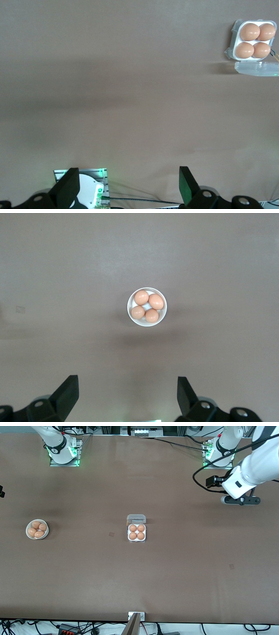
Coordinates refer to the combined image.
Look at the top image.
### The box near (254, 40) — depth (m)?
Roughly 0.448 m

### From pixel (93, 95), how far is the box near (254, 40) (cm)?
Roughly 47.3 cm

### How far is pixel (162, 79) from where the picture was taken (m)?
Roughly 0.505 m

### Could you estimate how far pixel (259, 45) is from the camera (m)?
Roughly 0.441 m

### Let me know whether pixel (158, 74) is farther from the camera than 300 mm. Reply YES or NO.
YES

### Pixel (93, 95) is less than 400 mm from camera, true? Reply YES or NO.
NO

